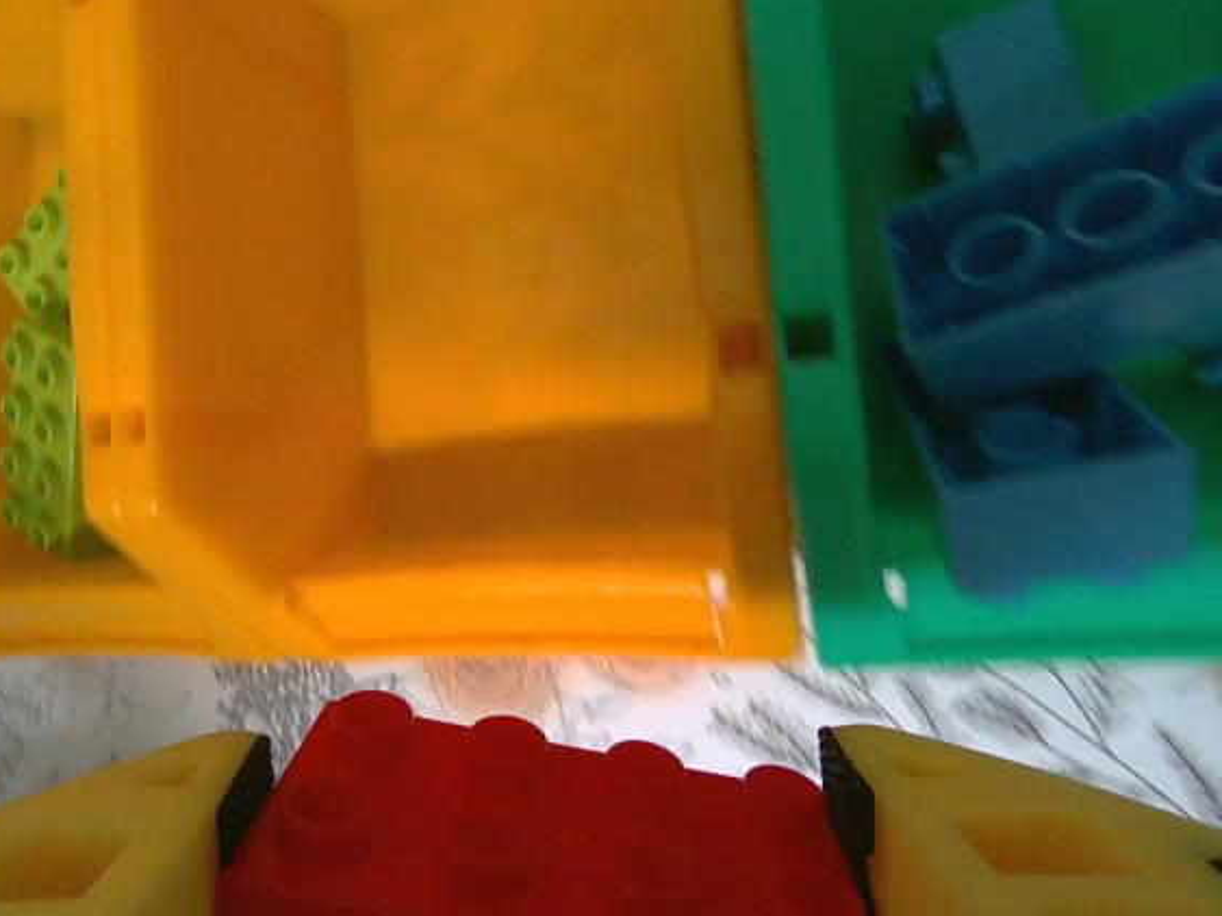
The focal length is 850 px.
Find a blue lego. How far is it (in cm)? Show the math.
Position in the image: (1045, 268)
Opposite edges: (1048, 151), (1095, 370)
Size in the image = sqrt((1095 - 1048)^2 + (370 - 151)^2) = 224 px
True size ≈ 3.6 cm
Depth = focal length * true size / size in the image = 850 * 3.6 / 224 = 13.7 cm
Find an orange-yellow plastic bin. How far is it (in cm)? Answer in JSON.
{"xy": [428, 391], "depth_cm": 22.3}
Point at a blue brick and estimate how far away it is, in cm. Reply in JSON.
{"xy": [1064, 480], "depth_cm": 11.8}
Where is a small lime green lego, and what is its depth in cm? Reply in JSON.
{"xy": [33, 263], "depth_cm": 25.1}
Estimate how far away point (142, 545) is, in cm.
16.8
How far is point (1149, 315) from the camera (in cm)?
12.2
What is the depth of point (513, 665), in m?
0.218
